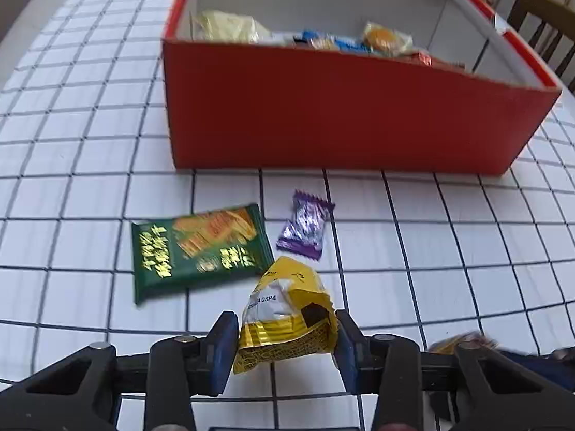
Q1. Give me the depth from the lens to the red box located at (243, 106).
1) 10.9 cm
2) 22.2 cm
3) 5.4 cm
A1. 2)

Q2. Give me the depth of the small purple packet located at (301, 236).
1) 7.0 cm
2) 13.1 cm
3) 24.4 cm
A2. 3)

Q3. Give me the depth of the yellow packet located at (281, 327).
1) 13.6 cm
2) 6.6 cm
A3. 1)

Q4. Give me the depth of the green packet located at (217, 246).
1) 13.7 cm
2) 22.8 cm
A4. 2)

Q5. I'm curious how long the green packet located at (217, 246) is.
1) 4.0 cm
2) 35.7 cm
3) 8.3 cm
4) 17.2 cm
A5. 3)

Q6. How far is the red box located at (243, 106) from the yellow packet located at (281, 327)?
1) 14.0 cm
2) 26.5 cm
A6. 1)

